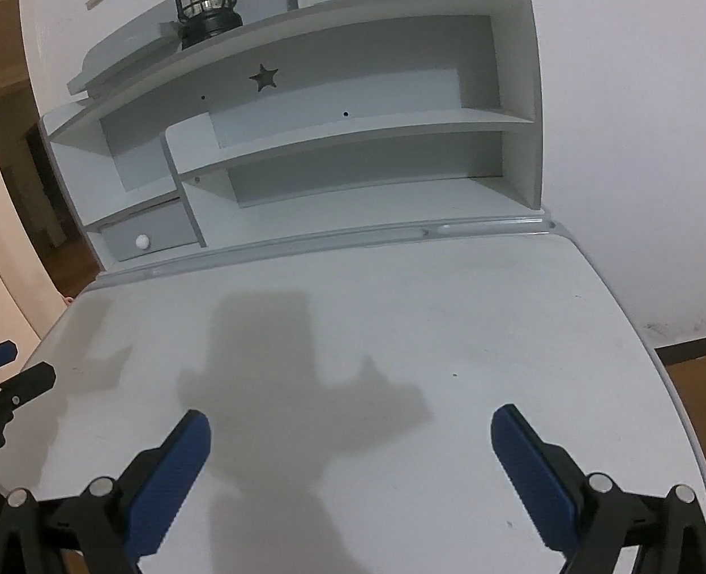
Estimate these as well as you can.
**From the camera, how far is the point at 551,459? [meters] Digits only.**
0.070

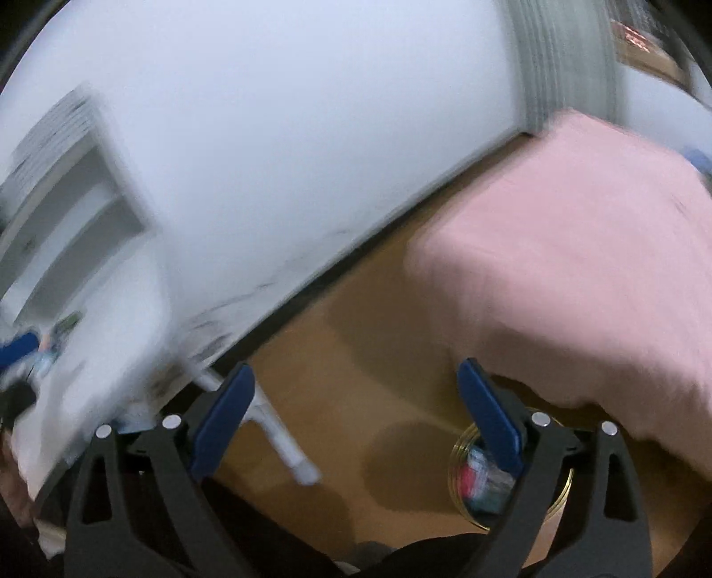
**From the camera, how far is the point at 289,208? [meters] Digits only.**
0.875

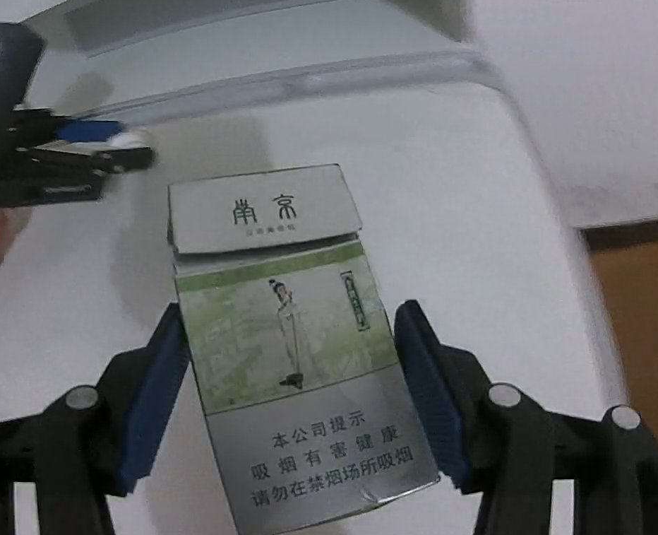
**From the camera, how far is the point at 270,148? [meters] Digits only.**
0.318

